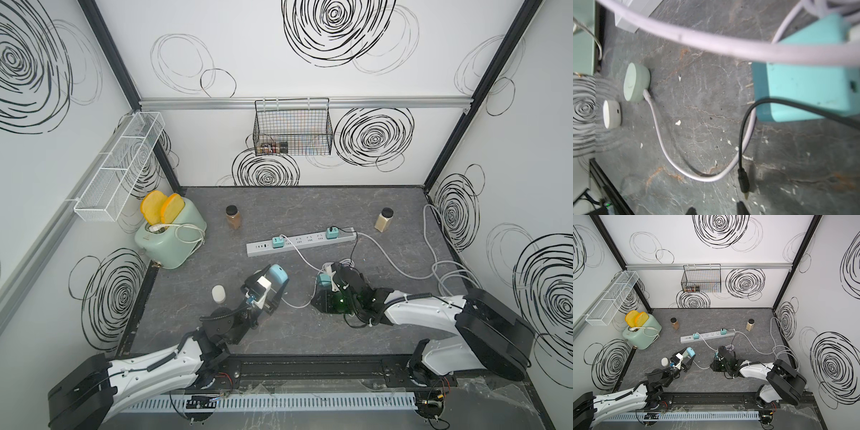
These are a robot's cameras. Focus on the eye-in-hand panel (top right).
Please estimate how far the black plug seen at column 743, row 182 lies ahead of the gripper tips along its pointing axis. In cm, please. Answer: The black plug seen at column 743, row 182 is 1.8 centimeters ahead.
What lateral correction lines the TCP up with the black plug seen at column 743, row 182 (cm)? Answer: Something like 2.2 centimeters right.
